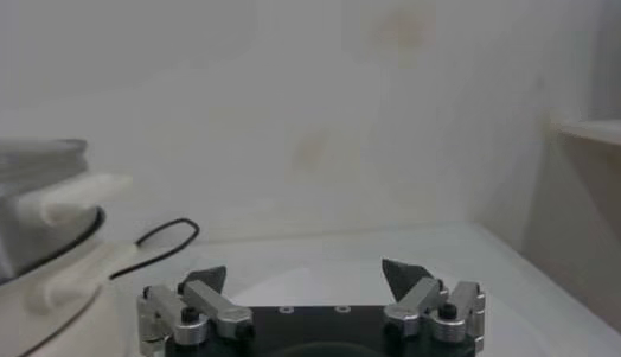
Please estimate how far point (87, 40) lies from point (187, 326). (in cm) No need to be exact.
60
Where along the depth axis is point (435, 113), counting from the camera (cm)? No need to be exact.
62
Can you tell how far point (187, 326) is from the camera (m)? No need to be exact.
0.14
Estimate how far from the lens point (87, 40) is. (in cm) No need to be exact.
58
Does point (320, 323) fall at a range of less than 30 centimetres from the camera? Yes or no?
yes
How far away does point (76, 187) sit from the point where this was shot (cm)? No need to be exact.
27
